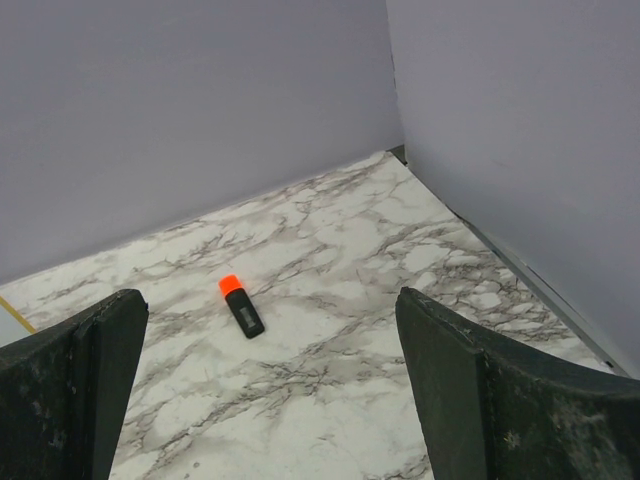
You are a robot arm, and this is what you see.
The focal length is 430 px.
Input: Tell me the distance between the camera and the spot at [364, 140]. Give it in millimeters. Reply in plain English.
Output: The distance between the camera and the spot at [364, 140] comes out to 763 millimetres.
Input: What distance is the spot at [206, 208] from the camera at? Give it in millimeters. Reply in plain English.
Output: The distance between the lens and the spot at [206, 208] is 748 millimetres.
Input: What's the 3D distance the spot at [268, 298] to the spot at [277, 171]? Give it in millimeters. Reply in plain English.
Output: distance from the spot at [268, 298] to the spot at [277, 171] is roughly 281 millimetres
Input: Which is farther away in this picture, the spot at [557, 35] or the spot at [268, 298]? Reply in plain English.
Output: Depth comparison of the spot at [557, 35] and the spot at [268, 298]: the farther is the spot at [268, 298].
